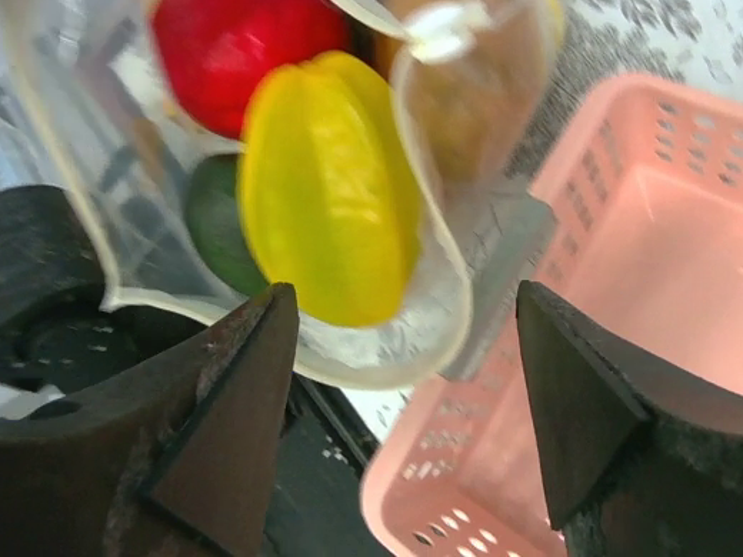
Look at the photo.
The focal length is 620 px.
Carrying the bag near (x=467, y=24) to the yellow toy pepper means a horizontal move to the left in the frame.
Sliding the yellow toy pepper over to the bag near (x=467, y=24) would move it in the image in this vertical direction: up.
